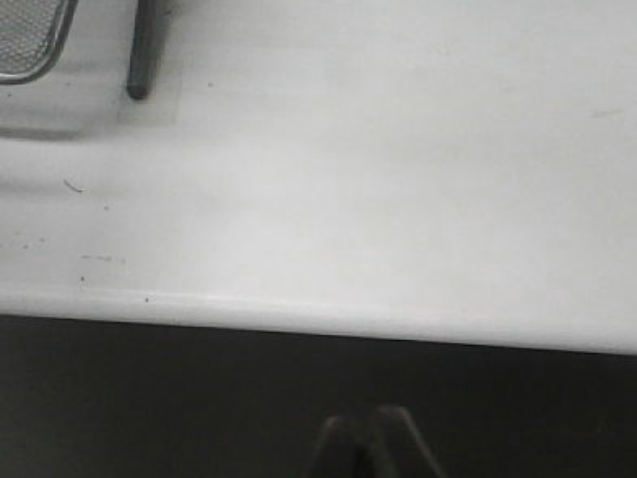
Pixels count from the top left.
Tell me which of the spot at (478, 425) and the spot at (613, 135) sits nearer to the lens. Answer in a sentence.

I'd say the spot at (613, 135).

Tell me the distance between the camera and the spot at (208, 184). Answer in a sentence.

The camera is 398 mm from the spot at (208, 184).

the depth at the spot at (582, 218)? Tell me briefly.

Depth: 387 mm.

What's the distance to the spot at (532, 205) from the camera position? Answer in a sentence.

The camera is 391 mm from the spot at (532, 205).

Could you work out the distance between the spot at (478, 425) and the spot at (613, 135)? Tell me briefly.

approx 713 mm

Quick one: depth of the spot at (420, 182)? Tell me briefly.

Depth: 398 mm.

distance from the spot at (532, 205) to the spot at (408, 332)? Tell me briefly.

Best guess: 90 mm.

